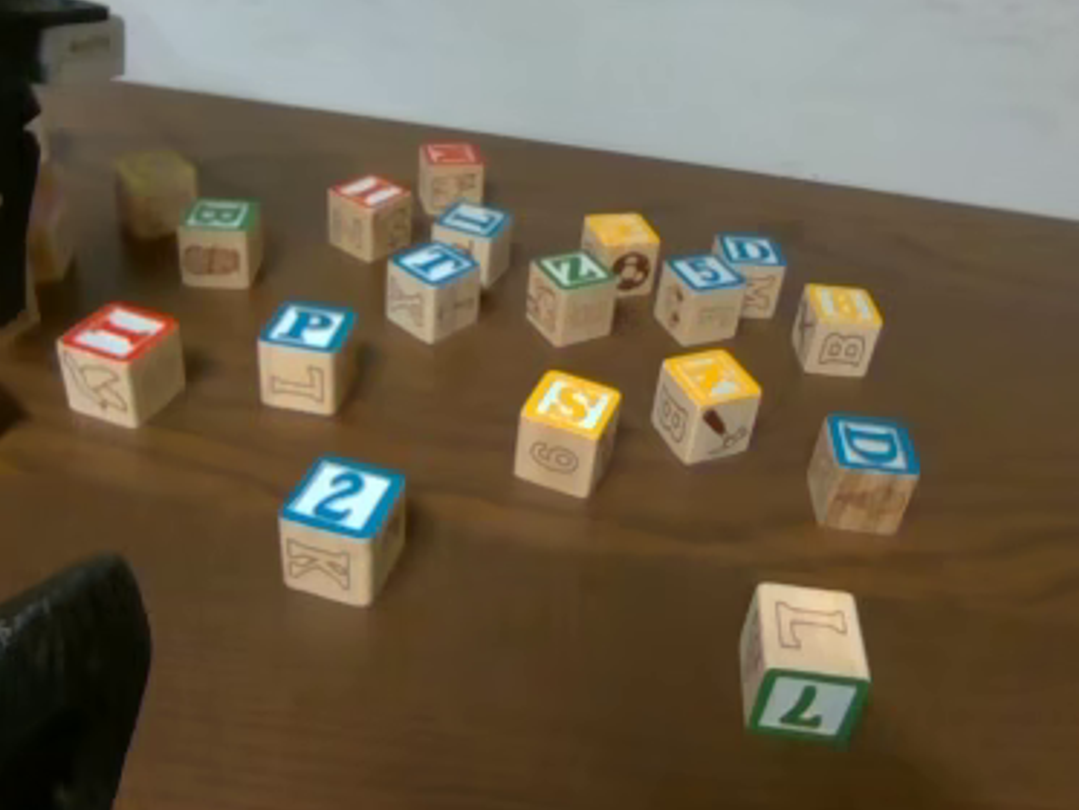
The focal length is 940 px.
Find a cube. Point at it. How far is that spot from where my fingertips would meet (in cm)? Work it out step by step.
Where the fingertips would meet: at (608, 641), depth ~ 9.5 cm
Cube: at (802, 634), depth ~ 26.7 cm
Forward = object depth - fingertip depth = 26.7 - 9.5 = 17.2 cm
Right of the fingertips ~ 5.5 cm
Down from the fingertips ~ 6.2 cm
Straight-line distance = sqrt(forward**2 + right**2 + down**2) = sqrt(17.2**2 + 5.5**2 + 6.2**2) = 19.1 cm
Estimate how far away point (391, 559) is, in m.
0.30
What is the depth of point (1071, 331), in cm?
50.5
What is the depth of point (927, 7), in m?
0.57
